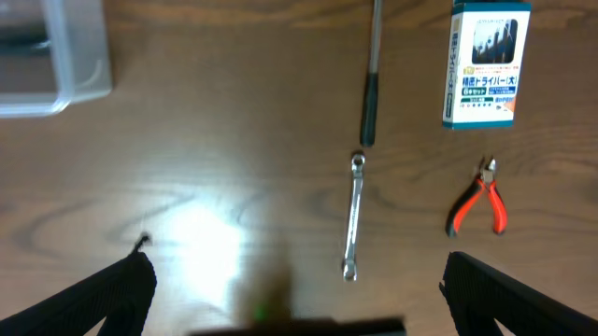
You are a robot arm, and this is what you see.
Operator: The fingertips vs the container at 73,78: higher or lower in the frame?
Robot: The fingertips are lower in the frame.
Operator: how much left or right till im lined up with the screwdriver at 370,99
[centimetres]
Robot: Just about 8.0 cm to the right.
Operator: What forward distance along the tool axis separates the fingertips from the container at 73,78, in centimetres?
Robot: That'd be 15.5 cm.
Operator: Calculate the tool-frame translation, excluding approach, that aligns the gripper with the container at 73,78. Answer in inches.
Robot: To line the gripper up with the container at 73,78 in its own frame, it should move 6.5 in to the left and 1.5 in up.
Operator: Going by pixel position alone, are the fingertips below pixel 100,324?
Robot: No.
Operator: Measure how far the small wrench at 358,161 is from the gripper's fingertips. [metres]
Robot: 0.276 m in a straight line.
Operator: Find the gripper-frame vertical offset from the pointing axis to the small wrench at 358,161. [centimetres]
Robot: The gripper's vertical error to the small wrench at 358,161, expressed in its own frame, is 7.2 cm down.
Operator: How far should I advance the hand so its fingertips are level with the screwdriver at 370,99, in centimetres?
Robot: Approx. 26.4 cm.
